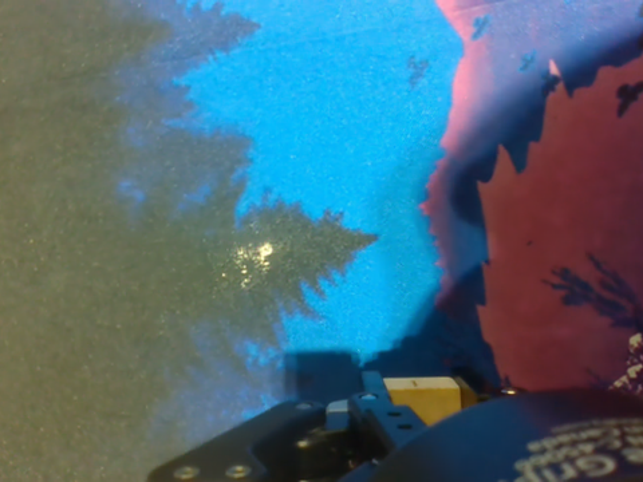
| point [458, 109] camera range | 222 mm |
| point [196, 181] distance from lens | 226 mm |
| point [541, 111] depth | 221 mm |
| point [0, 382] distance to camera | 228 mm |
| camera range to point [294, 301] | 226 mm |
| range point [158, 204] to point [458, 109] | 116 mm |
